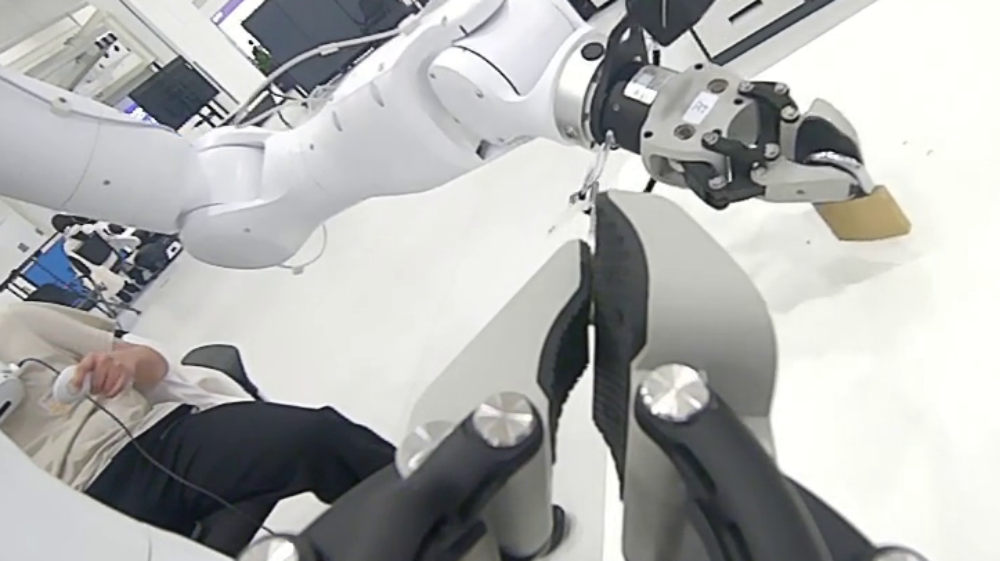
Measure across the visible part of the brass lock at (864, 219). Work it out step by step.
Physical span ≈ 4.2 cm
Opposite edges: (830, 230), (900, 208)
Span in the image = √((900 - 830)² + (230 - 208)²) = 73 px
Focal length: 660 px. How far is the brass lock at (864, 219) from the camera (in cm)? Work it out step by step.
Distance = focal length · physical span / span in the image = 660 · 4.2 / 73 = 38.0 cm
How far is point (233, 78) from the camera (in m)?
5.042
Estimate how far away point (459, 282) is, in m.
2.346
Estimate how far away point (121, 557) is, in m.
0.357
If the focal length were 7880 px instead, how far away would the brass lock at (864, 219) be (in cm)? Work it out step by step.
Distance = focal length · physical span / span in the image = 7880 · 4.2 / 73 = 453.4 cm
